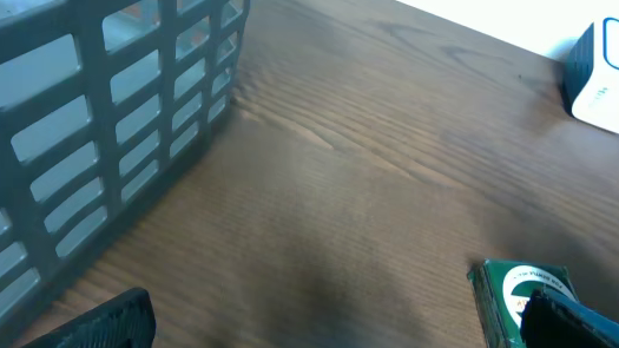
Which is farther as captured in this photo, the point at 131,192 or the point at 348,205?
the point at 348,205

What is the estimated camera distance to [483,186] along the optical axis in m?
0.329

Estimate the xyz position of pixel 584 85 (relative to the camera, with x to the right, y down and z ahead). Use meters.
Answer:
(0.317, -0.102, 0.416)

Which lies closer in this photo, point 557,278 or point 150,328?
point 150,328

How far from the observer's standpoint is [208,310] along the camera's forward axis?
21.8cm

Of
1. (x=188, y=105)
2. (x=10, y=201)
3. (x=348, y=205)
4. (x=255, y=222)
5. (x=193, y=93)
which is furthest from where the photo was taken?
(x=348, y=205)

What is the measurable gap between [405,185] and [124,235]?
0.673 feet

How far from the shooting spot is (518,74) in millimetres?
485

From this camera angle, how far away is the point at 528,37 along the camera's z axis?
1.749 feet

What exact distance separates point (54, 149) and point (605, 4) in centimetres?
63.0

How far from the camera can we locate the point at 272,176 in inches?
11.44

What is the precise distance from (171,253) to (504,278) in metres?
0.210

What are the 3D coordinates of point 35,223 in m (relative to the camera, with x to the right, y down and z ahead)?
(-0.100, 0.018, 0.146)

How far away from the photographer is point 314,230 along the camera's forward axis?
0.872ft

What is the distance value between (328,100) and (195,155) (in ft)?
0.481

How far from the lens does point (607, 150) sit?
410 mm

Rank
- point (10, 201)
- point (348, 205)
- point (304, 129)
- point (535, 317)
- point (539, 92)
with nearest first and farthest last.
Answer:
point (535, 317)
point (10, 201)
point (348, 205)
point (304, 129)
point (539, 92)

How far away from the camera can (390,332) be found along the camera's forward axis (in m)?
0.229

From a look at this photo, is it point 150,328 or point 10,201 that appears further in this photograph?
point 10,201

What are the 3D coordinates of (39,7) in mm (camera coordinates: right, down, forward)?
(-69, -42, 102)

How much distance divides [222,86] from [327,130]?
12.1 cm

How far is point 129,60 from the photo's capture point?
5.54 inches

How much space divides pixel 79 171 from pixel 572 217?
37.1 centimetres
